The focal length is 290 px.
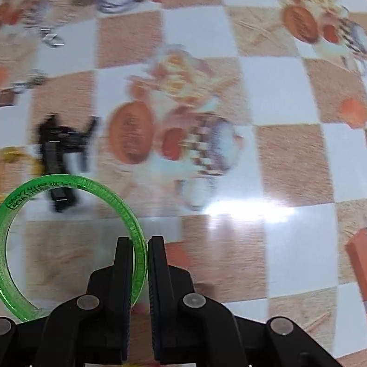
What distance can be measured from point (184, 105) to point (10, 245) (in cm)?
18.9

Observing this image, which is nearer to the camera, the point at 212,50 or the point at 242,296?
the point at 242,296

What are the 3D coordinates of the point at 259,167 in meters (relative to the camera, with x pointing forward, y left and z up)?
(0.216, -0.059, 0.012)

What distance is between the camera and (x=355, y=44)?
236 millimetres

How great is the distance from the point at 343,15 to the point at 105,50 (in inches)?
10.41

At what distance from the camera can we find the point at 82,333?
0.063 metres

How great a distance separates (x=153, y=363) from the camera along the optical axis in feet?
0.621

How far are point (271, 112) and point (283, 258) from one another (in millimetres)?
116

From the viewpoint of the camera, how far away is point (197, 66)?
0.233m

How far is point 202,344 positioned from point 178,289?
25 mm

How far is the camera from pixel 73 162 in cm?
21.9

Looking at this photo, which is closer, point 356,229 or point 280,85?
point 356,229

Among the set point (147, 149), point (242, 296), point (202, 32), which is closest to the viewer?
point (242, 296)

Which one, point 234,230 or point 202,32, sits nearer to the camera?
point 234,230

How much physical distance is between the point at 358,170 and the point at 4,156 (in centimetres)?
31.4

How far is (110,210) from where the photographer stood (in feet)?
0.694

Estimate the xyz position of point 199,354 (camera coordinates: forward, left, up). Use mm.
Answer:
(65, -6, -44)

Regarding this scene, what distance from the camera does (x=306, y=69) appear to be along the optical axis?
233 mm

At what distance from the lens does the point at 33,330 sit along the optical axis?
0.202ft

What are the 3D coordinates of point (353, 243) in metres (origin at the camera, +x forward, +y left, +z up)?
(0.204, -0.143, -0.050)

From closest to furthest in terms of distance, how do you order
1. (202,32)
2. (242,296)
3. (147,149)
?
(242,296)
(147,149)
(202,32)

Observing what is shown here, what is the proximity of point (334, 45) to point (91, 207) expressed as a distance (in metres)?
0.278

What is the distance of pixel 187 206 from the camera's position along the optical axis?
0.212 m
